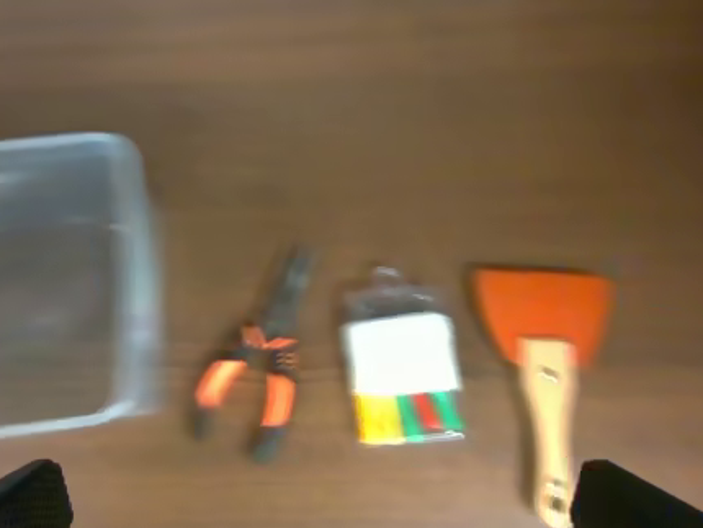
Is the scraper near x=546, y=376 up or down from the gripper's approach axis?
down
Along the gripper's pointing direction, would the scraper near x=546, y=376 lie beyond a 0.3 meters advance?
no
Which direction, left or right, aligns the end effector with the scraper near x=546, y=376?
right
